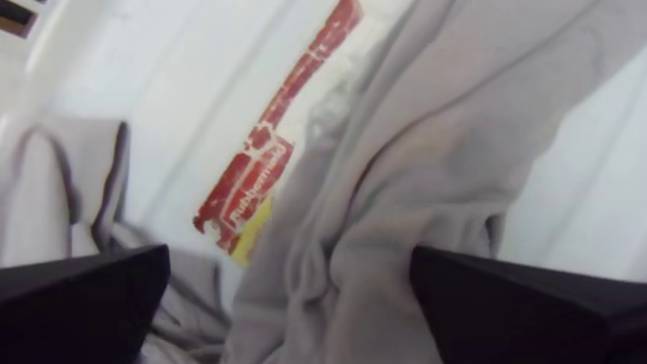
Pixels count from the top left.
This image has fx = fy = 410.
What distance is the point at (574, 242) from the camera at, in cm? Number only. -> 14.4
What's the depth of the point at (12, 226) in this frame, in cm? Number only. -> 18.0
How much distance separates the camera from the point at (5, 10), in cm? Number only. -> 14.5
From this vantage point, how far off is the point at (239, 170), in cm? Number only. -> 17.1
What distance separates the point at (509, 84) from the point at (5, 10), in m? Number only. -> 0.224
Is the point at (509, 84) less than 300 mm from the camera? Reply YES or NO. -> YES
